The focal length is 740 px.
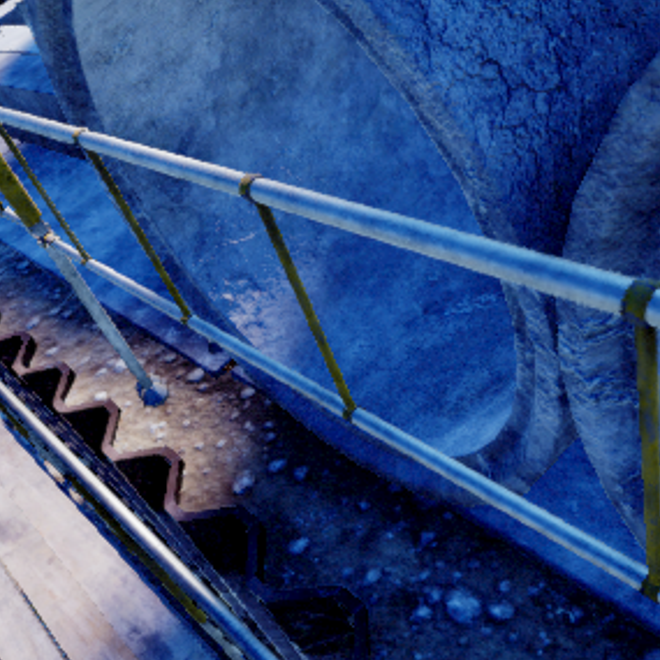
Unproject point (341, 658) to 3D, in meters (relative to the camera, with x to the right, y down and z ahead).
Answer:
(0.03, 1.07, 2.28)

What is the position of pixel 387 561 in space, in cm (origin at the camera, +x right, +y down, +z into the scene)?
(16, 68, 210)

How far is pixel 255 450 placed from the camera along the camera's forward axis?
2637 millimetres

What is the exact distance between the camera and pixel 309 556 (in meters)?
2.22

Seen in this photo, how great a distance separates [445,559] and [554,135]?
127 cm

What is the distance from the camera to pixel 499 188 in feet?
3.68

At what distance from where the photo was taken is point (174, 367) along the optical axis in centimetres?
315

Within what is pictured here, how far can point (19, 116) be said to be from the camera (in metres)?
1.80

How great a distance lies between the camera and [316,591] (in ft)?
6.74

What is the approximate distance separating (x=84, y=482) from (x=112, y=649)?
88cm

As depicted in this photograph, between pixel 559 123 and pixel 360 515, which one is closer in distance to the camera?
pixel 559 123

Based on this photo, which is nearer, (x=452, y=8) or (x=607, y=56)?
(x=452, y=8)

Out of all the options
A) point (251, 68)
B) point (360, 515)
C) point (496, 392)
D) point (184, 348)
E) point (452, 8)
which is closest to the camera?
point (452, 8)

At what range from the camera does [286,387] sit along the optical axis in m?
2.54

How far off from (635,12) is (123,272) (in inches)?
120

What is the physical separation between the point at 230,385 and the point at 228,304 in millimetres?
485

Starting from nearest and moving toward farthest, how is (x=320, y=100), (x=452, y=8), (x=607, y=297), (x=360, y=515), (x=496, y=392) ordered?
(x=607, y=297) → (x=452, y=8) → (x=496, y=392) → (x=360, y=515) → (x=320, y=100)

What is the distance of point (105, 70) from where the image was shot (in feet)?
7.02

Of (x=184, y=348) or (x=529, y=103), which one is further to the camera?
(x=184, y=348)

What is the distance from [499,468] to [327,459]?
872mm

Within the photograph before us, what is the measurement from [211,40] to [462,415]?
1.37m

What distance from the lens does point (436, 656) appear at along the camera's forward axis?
1.83 meters

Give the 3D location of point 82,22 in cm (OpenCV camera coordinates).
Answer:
(-63, -76, 196)
